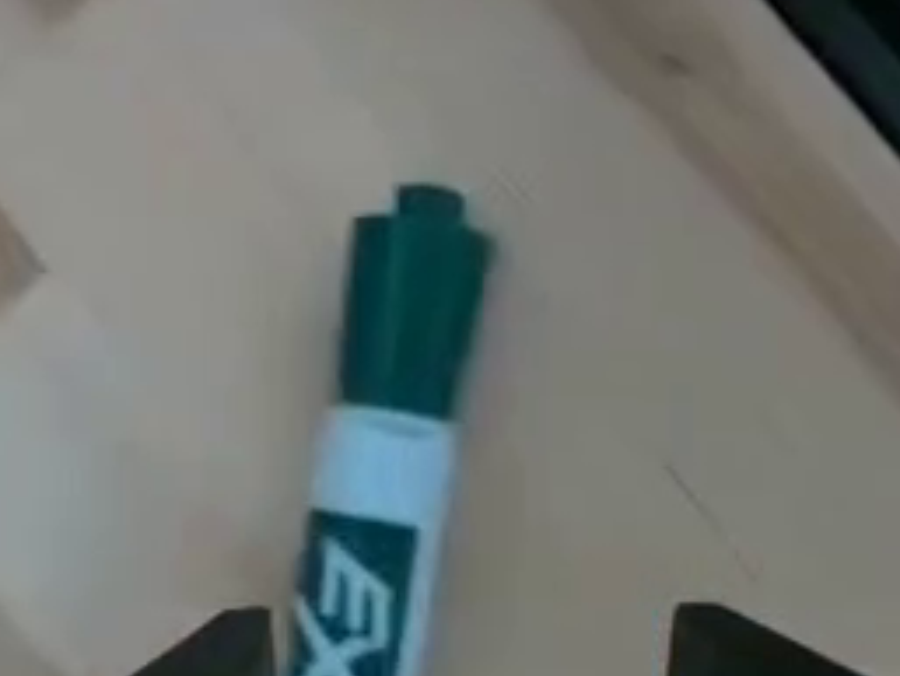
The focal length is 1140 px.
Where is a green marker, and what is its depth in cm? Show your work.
Pixel: (421, 250)
Opposite edges: (296, 630), (421, 650)
Size in the image = sqrt((421 - 296)^2 + (650 - 630)^2) = 127 px
True size ≈ 1.6 cm
Distance = focal length * true size / size in the image = 1140 * 1.6 / 127 = 14.4 cm
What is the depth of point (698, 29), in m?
0.157
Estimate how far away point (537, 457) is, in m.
0.155
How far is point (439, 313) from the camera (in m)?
0.144
